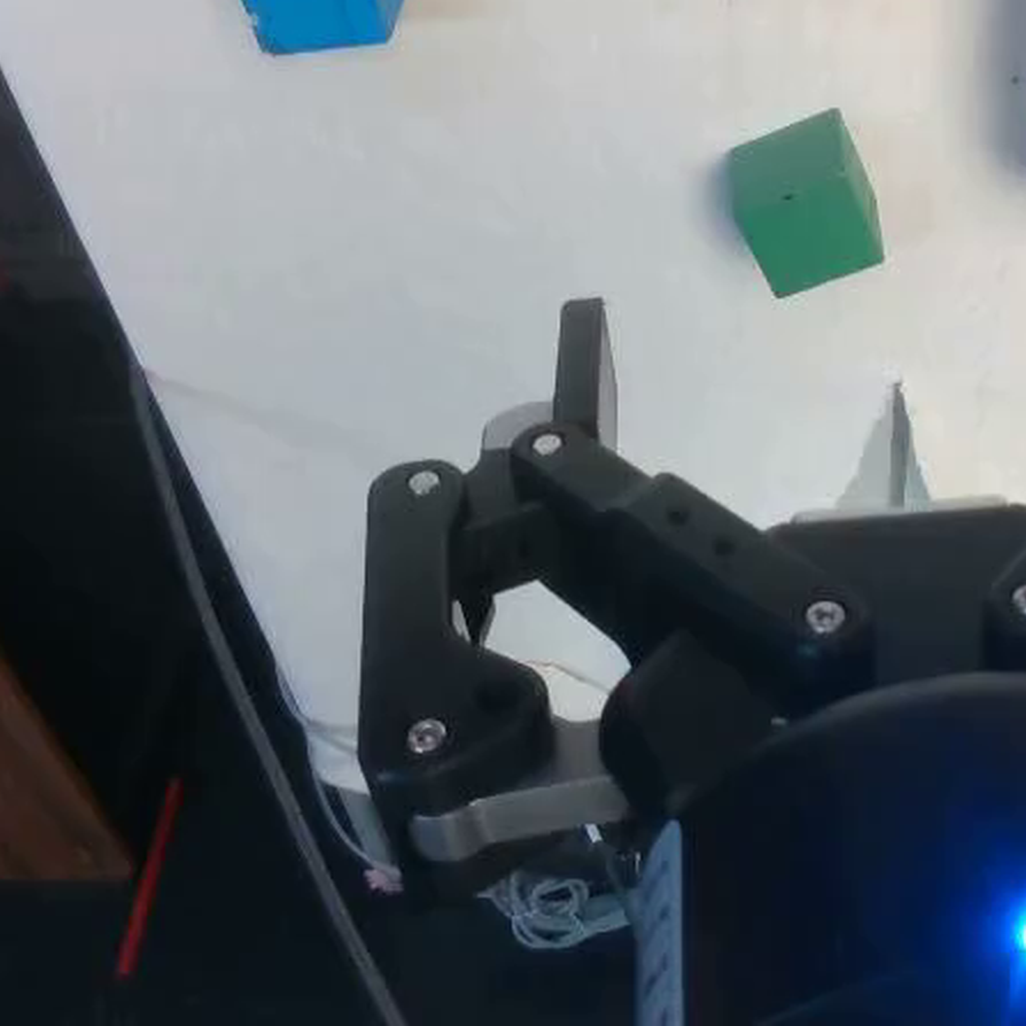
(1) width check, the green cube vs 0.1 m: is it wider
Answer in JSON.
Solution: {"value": false}
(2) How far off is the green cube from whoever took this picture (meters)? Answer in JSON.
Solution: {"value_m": 0.567}
